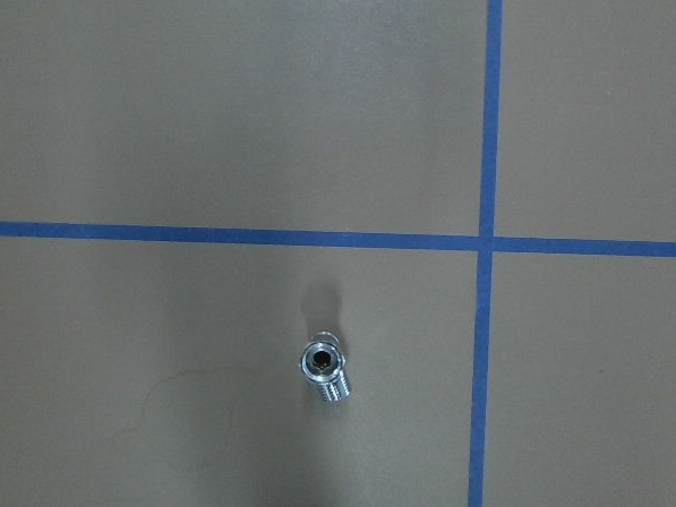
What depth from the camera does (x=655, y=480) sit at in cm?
36.1

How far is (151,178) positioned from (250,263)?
8.8 cm

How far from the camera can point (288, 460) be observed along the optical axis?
361 millimetres

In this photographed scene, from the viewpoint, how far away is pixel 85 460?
0.361 metres

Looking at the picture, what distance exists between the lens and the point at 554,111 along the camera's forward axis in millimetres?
349

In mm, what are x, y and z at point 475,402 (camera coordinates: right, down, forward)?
(94, 102, 358)

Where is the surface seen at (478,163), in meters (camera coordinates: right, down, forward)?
(0.094, -0.061, 0.351)

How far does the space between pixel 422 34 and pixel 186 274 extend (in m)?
0.226

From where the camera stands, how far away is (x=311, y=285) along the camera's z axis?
0.355 metres

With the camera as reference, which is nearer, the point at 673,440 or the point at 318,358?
the point at 318,358

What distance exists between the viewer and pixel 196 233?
354 millimetres

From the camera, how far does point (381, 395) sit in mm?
359

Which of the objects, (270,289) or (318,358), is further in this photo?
(270,289)

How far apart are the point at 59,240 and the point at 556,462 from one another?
1.223 ft

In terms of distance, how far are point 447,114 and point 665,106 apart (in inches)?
5.75

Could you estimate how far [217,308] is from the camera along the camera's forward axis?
1.168ft

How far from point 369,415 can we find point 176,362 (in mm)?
138

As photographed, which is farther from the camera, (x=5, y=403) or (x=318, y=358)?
(x=5, y=403)

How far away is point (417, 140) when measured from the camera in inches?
13.79

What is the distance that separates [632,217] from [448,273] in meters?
0.129

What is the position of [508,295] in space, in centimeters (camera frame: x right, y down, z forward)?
(11.6, 2.9, 35.5)
